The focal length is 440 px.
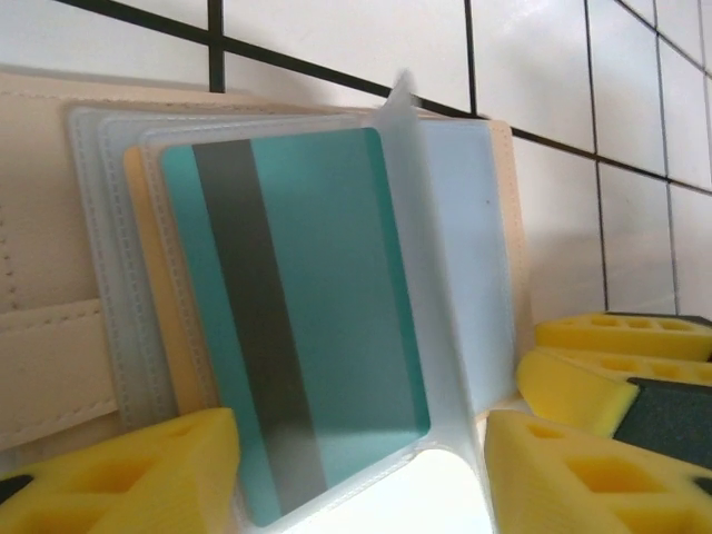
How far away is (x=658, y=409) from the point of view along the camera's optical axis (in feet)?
0.39

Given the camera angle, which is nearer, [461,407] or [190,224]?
[190,224]

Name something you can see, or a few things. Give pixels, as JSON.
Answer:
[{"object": "clear sleeve", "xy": [439, 278]}]

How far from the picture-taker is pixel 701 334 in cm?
15.3

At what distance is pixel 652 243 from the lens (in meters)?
0.26

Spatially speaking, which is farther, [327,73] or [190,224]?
[327,73]

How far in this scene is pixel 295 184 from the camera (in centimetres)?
10.7

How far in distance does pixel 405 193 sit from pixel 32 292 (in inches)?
3.68

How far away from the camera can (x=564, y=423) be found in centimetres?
13.8

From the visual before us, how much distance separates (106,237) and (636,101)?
0.30 meters

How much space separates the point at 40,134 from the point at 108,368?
48mm

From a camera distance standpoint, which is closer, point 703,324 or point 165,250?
point 165,250

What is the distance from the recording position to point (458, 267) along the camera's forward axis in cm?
14.5

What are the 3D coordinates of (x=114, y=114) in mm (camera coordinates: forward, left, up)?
(93, 51, 33)

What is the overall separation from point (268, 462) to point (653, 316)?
0.16 meters

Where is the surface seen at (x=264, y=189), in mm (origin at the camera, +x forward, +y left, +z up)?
(103, 21, 19)

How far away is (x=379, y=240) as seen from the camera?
0.12m

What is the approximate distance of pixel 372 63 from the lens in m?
0.14
